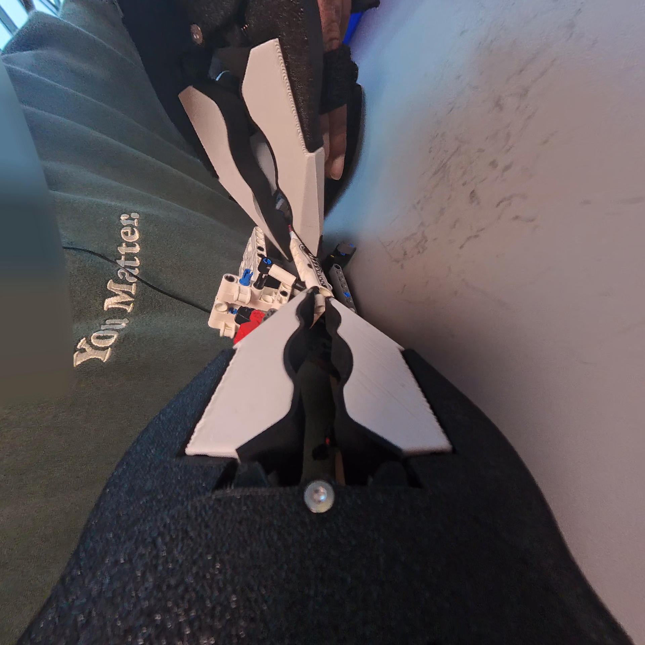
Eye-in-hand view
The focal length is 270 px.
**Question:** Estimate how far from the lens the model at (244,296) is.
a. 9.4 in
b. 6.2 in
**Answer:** b.

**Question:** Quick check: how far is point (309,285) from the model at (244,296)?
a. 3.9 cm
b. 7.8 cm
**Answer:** a.

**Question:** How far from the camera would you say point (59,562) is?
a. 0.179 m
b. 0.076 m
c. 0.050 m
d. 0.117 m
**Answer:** d.

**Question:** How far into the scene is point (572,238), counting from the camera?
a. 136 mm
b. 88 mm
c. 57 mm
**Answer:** b.

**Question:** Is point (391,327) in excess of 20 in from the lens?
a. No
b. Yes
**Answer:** a.

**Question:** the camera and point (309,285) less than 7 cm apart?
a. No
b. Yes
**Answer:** a.

